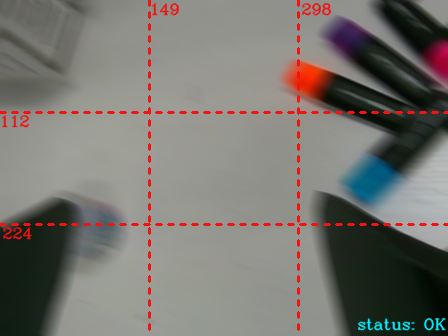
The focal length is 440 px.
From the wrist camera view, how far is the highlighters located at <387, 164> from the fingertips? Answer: roughly 0.227 m
